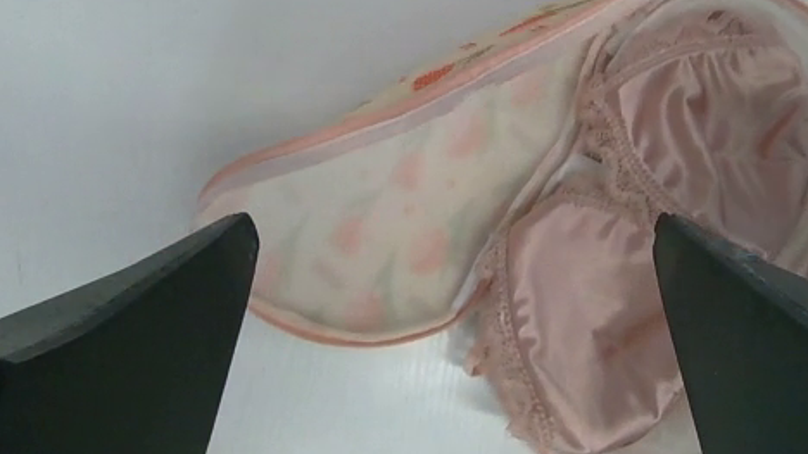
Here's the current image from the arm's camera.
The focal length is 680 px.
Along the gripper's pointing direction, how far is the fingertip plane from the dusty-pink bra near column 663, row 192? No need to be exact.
13 cm.
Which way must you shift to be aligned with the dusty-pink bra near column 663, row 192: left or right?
Right.
